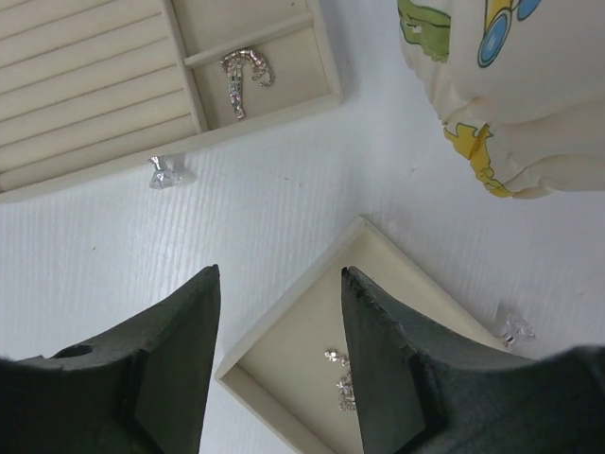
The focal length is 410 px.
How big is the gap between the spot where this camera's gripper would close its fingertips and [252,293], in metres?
0.12

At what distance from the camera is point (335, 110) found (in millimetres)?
248

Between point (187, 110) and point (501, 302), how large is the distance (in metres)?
0.22

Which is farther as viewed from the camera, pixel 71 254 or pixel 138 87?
pixel 71 254

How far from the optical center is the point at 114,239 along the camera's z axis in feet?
0.87

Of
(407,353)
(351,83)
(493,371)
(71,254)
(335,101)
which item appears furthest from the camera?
(71,254)

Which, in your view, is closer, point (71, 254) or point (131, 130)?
point (131, 130)

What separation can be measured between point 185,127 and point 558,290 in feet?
0.81

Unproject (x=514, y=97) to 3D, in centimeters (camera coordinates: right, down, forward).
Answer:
(4.9, -3.0, 9.6)

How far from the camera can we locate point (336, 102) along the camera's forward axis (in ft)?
0.74

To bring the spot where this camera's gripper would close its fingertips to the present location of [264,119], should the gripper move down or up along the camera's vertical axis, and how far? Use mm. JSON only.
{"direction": "up", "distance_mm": 78}

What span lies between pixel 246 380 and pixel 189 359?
0.583 feet

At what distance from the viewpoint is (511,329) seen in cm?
24.5

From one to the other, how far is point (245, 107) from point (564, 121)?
7.35 inches

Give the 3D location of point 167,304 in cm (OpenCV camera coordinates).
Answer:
(-3.5, 2.0, 10.3)

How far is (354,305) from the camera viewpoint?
12.0 cm

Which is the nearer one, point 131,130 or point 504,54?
point 504,54

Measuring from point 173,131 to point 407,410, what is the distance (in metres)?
0.21

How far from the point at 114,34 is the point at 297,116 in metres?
0.12

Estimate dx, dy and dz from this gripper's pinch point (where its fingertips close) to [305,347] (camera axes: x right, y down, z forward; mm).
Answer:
(11, 61, 115)

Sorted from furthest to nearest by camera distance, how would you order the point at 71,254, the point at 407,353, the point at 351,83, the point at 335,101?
the point at 71,254 → the point at 351,83 → the point at 335,101 → the point at 407,353

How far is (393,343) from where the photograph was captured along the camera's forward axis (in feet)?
0.27

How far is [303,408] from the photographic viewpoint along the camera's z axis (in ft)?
0.89

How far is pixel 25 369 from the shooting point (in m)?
0.04

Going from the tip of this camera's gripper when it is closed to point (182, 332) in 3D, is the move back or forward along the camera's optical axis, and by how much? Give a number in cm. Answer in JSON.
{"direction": "back", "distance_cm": 5.7}

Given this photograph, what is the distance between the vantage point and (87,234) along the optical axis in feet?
0.87

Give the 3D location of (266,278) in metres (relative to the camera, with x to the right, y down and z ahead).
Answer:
(-0.024, 0.033, 0.264)
